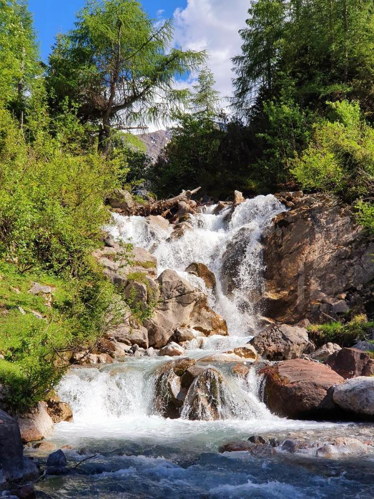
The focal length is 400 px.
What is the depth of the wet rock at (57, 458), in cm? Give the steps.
Opposite edges: (46, 460), (66, 460)
Physical size ≈ 29.3 cm
Apparent size = 66 - 46 = 20 px
Depth = focal length · physical size / apparent size = 400 · 29.3 / 20 = 586.0 cm
